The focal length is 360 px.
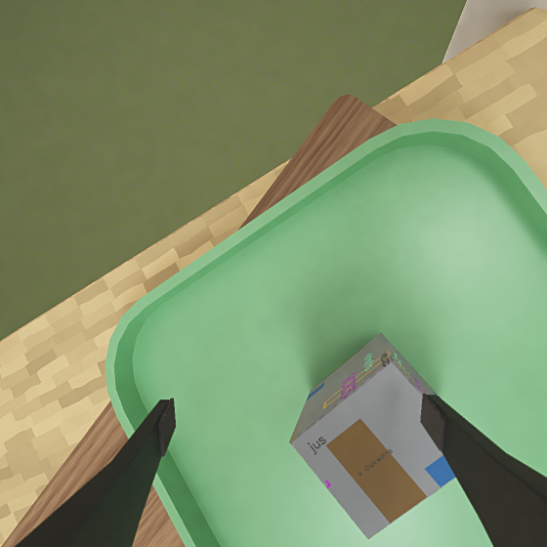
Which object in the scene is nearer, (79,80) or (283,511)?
(283,511)

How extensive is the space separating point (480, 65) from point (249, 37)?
1.166 meters

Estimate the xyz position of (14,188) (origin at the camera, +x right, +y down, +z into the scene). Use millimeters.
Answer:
(-992, -327, 1393)

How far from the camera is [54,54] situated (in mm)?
1351

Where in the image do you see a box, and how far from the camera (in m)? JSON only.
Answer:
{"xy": [371, 438], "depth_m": 0.161}

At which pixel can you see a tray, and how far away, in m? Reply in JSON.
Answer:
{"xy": [315, 297], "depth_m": 0.245}

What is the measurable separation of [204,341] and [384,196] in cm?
15.8

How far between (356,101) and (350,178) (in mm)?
52

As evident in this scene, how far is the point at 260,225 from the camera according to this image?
23.1 centimetres

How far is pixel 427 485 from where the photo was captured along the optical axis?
6.14 inches

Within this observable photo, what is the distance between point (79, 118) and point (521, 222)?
1.498 m

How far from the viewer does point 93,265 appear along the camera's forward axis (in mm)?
1313

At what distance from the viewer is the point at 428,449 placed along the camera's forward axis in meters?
0.156

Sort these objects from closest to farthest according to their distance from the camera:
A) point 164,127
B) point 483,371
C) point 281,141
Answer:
point 483,371
point 281,141
point 164,127

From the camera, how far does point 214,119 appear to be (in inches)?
47.54

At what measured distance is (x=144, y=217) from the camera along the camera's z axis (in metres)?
1.267

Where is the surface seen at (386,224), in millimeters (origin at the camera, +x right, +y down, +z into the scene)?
(73, -32, 234)

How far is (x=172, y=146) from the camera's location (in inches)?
48.91

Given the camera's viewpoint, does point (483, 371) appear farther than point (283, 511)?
No
